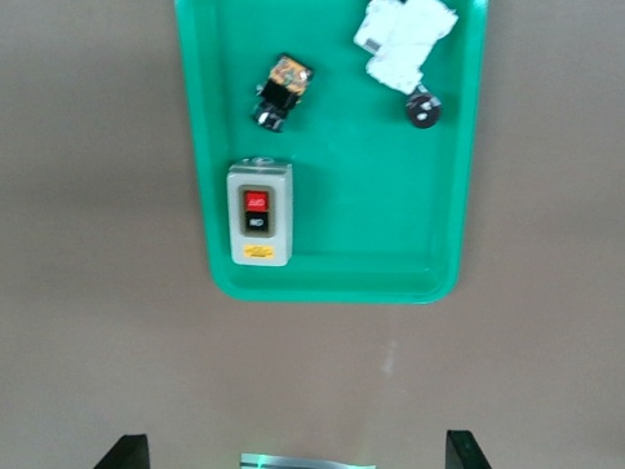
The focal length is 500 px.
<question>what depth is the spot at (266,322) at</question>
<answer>About 59.9 cm.</answer>
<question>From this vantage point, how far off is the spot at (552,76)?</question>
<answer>Somewhere near 45.5 cm.</answer>
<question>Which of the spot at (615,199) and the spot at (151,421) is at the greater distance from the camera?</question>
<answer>It would be the spot at (151,421).</answer>
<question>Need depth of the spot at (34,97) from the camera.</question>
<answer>Around 50.8 cm.</answer>
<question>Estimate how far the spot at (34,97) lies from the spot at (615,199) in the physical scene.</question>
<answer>approx 59.4 cm</answer>
